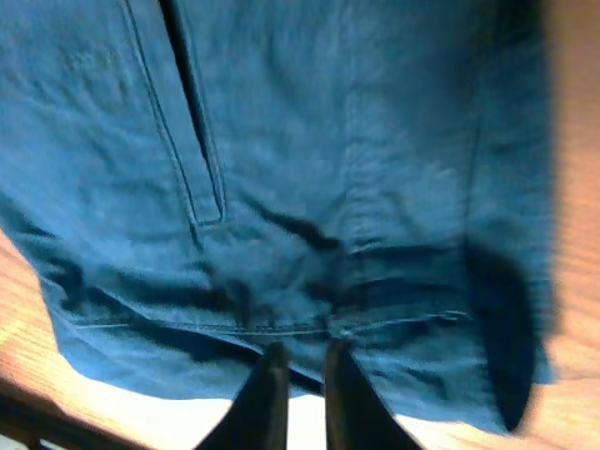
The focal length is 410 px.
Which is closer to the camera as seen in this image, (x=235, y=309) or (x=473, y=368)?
(x=473, y=368)

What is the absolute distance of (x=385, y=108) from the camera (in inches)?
6.11

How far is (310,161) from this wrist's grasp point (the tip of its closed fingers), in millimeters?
99

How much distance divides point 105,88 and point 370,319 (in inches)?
6.40

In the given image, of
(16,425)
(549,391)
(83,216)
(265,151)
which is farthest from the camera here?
(16,425)

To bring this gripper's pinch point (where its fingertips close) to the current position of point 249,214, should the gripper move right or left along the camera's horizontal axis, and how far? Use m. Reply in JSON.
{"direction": "left", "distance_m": 0.024}

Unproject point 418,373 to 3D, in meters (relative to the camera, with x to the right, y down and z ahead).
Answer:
(0.059, 0.074, 0.203)

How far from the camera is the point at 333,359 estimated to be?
8.3 centimetres

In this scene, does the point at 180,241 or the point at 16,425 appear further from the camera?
the point at 16,425

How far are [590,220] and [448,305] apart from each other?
0.220 feet

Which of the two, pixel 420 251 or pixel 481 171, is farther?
pixel 420 251

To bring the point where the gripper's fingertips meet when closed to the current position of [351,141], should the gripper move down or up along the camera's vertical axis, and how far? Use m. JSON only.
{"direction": "up", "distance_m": 0.068}

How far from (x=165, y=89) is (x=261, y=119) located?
44mm

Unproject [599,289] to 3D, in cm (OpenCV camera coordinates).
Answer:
(12.9, 2.8, 17.2)

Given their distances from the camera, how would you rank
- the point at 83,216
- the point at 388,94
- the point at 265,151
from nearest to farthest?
the point at 388,94 → the point at 265,151 → the point at 83,216

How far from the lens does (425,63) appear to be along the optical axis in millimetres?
146

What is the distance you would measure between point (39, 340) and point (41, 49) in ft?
0.669

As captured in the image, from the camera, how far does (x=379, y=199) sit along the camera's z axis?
0.569 ft

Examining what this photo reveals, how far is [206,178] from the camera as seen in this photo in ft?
0.621

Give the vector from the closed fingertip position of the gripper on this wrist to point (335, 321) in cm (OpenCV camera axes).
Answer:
(1.7, 1.4, 10.7)

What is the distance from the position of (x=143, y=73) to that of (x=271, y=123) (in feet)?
0.193

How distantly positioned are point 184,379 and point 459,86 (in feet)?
0.714

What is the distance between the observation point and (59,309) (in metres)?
0.248

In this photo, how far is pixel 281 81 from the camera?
15.8 cm

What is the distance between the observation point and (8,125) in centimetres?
20.8

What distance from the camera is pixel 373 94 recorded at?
154 mm

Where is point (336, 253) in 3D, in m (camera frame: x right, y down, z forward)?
(0.017, 0.013, 0.191)
